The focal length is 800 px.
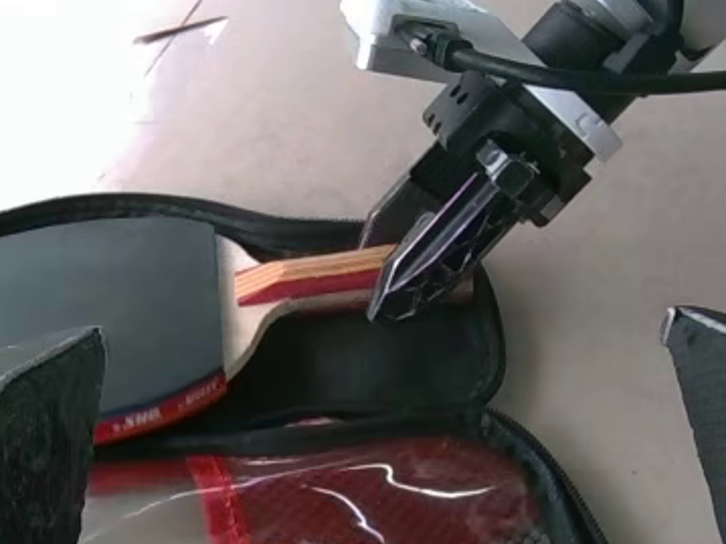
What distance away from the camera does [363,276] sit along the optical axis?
0.317 m

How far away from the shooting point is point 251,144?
0.426m

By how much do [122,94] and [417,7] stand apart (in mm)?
276

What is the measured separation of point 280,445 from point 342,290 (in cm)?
7.3

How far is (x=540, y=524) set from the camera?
250 millimetres

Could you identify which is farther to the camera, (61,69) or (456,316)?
(61,69)

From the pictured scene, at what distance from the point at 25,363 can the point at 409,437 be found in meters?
0.207

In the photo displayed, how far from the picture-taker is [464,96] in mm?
277

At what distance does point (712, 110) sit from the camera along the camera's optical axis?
44.1 centimetres

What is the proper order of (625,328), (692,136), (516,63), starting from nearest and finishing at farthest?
(516,63) → (625,328) → (692,136)

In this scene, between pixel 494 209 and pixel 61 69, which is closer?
pixel 494 209

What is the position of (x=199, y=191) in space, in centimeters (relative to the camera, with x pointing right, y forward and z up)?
(-8.1, 39.6, 4.0)

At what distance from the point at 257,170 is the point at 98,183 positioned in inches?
3.23

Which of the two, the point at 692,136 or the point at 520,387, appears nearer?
the point at 520,387

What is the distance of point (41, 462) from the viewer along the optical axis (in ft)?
0.251

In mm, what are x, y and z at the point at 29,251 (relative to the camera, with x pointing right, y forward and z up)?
(-149, 350, 9)

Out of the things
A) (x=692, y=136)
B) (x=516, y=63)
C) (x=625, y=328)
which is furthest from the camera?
(x=692, y=136)

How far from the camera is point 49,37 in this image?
53.8 centimetres

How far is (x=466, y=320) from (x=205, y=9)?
1.157 feet

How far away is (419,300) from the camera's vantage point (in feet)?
1.016

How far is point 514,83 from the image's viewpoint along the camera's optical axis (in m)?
0.261

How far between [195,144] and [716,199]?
260 mm

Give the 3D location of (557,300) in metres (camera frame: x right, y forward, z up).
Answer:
(0.079, 0.330, -0.012)
